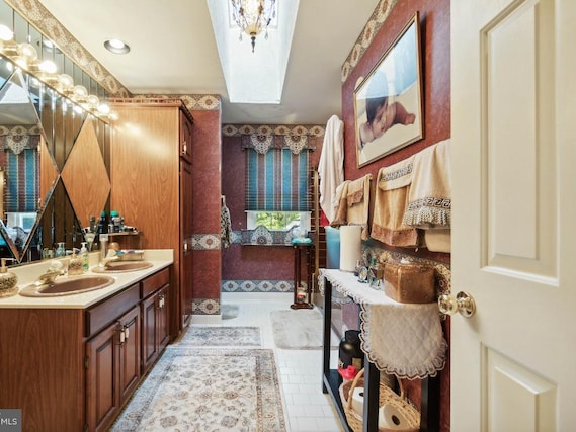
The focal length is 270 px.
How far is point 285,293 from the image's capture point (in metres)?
4.30

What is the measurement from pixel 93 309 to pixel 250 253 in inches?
117

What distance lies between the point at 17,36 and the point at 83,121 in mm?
704

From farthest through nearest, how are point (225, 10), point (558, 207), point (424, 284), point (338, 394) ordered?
point (225, 10) > point (338, 394) > point (424, 284) > point (558, 207)

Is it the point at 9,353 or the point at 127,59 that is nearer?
the point at 9,353

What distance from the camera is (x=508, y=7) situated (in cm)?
65

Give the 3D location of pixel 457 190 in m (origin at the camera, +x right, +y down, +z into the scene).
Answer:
(0.49, -0.07, 0.82)

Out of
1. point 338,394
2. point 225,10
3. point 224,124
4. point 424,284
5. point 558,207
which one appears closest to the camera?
point 558,207

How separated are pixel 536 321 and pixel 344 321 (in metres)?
2.25

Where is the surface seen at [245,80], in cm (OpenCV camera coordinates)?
(-53, -167, 333)

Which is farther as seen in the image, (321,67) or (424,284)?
(321,67)

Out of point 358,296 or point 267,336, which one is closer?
point 358,296

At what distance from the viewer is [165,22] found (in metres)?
1.97

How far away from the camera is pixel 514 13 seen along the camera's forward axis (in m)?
0.63

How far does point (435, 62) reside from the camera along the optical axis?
1.32 metres

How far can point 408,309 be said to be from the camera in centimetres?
117

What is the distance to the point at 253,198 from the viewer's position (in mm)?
4263

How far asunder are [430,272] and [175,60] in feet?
8.69

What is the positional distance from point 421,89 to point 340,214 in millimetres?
1028

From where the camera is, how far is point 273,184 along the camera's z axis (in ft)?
14.0

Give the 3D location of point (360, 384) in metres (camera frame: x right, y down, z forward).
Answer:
(0.43, 1.00, 1.64)

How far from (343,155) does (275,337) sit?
2.02 meters

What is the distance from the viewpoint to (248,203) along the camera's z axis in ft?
14.0
